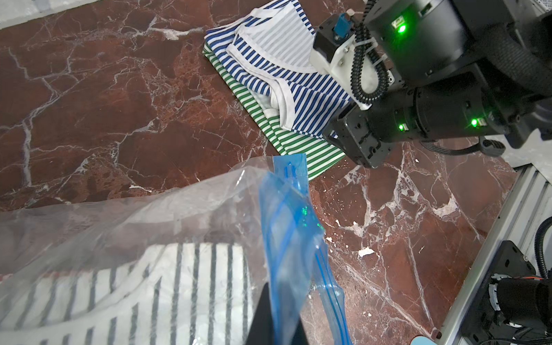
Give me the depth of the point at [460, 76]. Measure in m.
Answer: Somewhere near 0.164 m.
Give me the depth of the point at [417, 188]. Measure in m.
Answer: Somewhere near 0.420 m.
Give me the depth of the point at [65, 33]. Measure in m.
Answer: Somewhere near 0.330 m.
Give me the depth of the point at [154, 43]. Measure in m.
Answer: Somewhere near 0.363 m.
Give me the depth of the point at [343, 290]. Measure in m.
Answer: Somewhere near 0.334 m.
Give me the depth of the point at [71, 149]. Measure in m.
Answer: Somewhere near 0.294 m.
